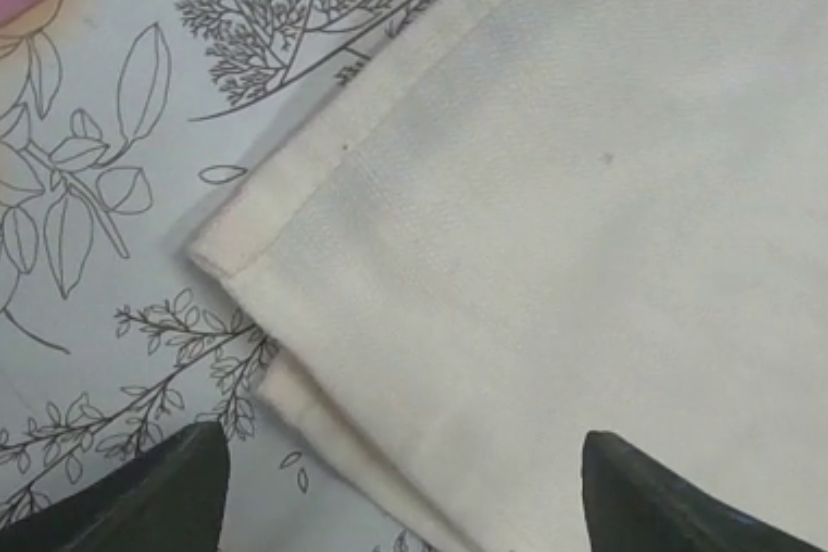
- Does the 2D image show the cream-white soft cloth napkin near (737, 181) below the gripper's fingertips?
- No.
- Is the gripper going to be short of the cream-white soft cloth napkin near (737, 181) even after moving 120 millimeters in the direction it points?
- No.
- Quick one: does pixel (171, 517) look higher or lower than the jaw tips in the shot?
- Lower.
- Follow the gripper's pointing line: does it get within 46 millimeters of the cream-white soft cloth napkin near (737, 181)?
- No.
